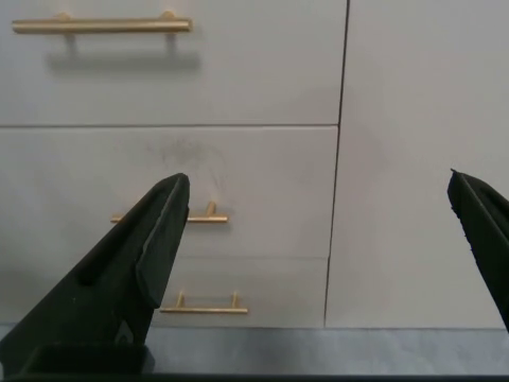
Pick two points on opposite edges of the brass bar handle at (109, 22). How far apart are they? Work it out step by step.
Physical size ≈ 13.9 cm
Endpoints: (12, 23), (191, 22)
Size in the image = √((191 − 12)² + (23 − 22)²) = 179 px
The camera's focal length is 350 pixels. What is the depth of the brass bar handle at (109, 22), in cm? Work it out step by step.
Distance = focal length × physical size ÷ size in the image = 350 × 13.9 ÷ 179 = 27.2 cm
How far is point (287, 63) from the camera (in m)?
0.310
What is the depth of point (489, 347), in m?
0.680
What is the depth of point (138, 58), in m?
0.308
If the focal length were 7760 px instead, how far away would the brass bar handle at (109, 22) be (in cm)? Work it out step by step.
Distance = focal length × physical size ÷ size in the image = 7760 × 13.9 ÷ 179 = 602.6 cm
